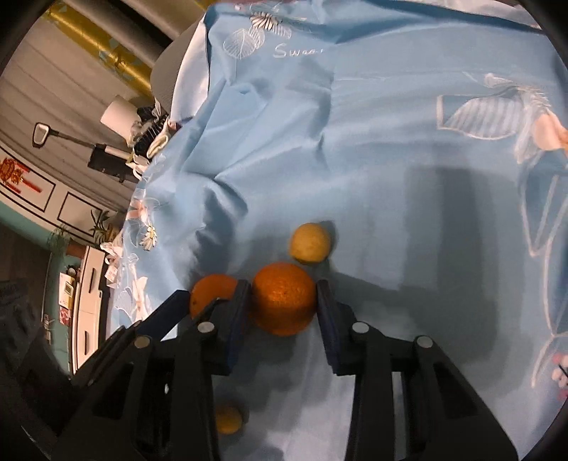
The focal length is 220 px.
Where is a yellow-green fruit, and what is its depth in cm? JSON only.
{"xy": [310, 244], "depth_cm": 12.5}
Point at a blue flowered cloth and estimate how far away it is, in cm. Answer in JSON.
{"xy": [411, 128], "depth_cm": 10.9}
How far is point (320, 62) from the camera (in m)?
0.231
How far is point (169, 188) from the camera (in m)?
0.291
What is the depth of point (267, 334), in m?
0.138
